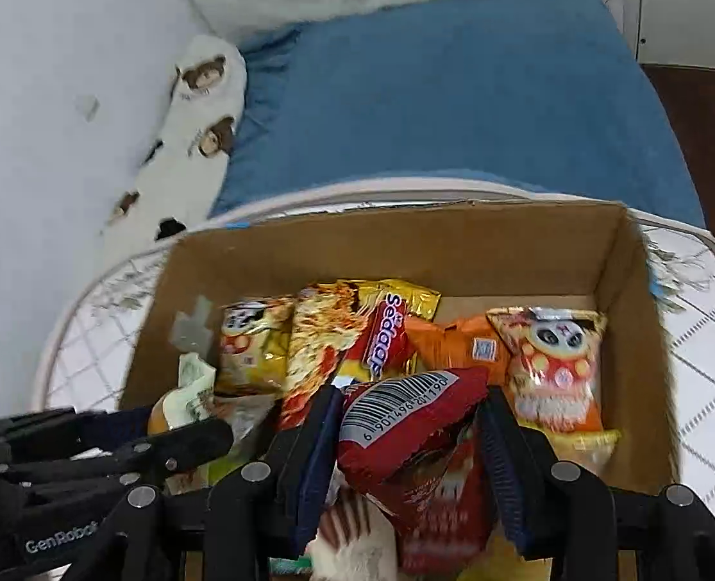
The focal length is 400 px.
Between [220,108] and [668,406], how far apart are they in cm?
135.2

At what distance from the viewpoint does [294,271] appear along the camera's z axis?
1.019 ft

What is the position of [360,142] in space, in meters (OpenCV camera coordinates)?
(0.000, -0.361, 0.919)

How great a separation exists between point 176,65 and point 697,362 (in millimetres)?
1702

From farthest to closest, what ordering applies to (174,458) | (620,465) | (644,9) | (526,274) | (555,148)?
(644,9)
(555,148)
(526,274)
(620,465)
(174,458)

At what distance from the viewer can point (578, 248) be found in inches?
8.61

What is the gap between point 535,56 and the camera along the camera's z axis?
0.82 meters

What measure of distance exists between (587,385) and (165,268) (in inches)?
12.23

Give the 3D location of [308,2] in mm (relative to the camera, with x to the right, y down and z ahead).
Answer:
(-227, -1102, 1225)

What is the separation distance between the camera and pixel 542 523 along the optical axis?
61 mm

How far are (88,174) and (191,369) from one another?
1.12m

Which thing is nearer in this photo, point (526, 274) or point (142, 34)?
point (526, 274)

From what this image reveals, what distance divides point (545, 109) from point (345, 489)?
85.3 centimetres

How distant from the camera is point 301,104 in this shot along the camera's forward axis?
1083mm

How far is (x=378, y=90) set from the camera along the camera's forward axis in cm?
97.6

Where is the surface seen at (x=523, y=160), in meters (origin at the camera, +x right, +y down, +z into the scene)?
(0.329, -0.265, 0.717)

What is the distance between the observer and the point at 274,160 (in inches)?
40.31

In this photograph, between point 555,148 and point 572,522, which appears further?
point 555,148

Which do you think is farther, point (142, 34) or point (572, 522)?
point (142, 34)

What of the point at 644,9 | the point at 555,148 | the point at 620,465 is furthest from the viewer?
the point at 644,9

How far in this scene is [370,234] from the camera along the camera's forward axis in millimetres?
253

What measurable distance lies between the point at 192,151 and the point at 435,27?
0.84m

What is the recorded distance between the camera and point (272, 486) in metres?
0.08
